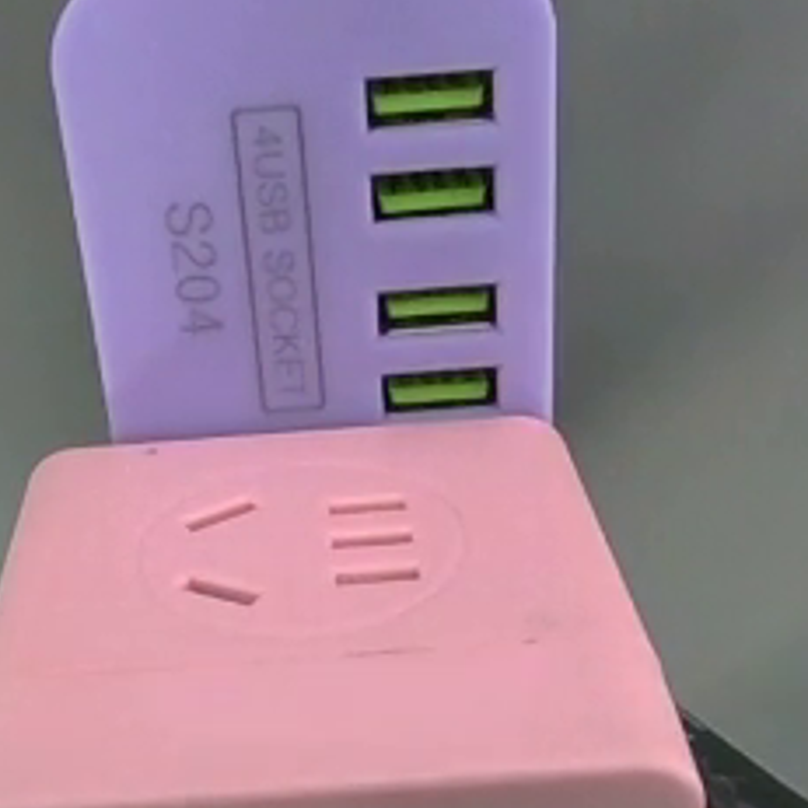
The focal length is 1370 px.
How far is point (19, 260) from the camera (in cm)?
19.7
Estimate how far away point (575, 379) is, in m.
0.222
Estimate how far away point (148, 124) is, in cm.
12.9
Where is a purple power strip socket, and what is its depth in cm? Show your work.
Location: (302, 89)
Edge pixels: (70, 179), (552, 152)
Size in the image = √((552 - 70)² + (179 - 152)²) = 483 px
True size ≈ 4.7 cm
Distance = focal length · true size / size in the image = 1370 · 4.7 / 483 = 13.3 cm
